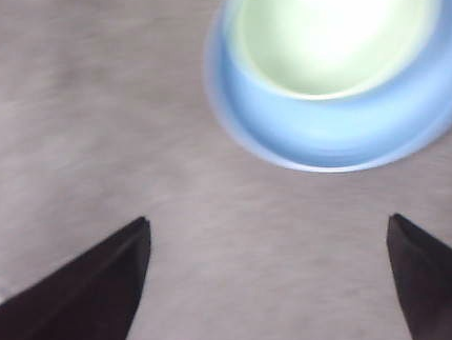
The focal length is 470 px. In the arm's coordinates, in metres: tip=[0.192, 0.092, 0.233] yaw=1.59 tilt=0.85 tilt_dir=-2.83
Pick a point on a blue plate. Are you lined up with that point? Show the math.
Blue plate: pixel (372, 128)
Spot straight below the gripper: (368, 295)
Offset right in the picture ≈ 0.013 m
Offset up in the picture ≈ 0.112 m
Picture right, in the arm's axes = (cos(yaw), sin(yaw)) = (cos(1.59), sin(1.59)) = (-0.019, 1.000)
Picture up, in the arm's axes = (-sin(yaw), cos(yaw)) = (-1.000, -0.019)
Move = offset right × picture right + offset up × picture up = 0.013 × (-0.019, 1.000) + 0.112 × (-1.000, -0.019) = (-0.112, 0.011) m
New position = tip + move = (0.192, 0.092) + (-0.112, 0.011) = (0.080, 0.103) m
Length of the move = √((-0.112)² + 0.011²) = 0.113 m
Lined up (within 0.02 m)? 0.113 ≥ 0.02, so no
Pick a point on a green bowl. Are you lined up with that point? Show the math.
Green bowl: pixel (340, 3)
Spot straight below the gripper: (368, 295)
Offset right in the picture ≈ -0.004 m
Offset up in the picture ≈ 0.223 m
Picture right, in the arm's axes = (cos(yaw), sin(yaw)) = (cos(1.59), sin(1.59)) = (-0.019, 1.000)
Picture up, in the arm's axes = (-sin(yaw), cos(yaw)) = (-1.000, -0.019)
Move = offset right × picture right + offset up × picture up = -0.004 × (-0.019, 1.000) + 0.223 × (-1.000, -0.019) = (-0.223, -0.008) m
New position = tip + move = (0.192, 0.092) + (-0.223, -0.008) = (-0.031, 0.084) m
Length of the move = √((-0.223)² + (-0.008)²) = 0.223 m
Lined up (within 0.02 m)? 0.223 ≥ 0.02, so no
